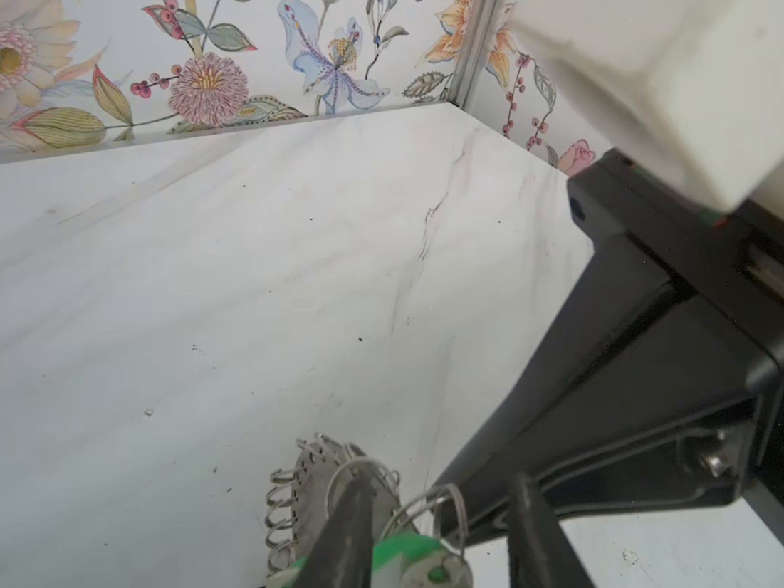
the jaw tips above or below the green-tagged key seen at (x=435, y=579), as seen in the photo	above
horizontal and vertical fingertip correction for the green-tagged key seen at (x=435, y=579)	0 mm left, then 27 mm down
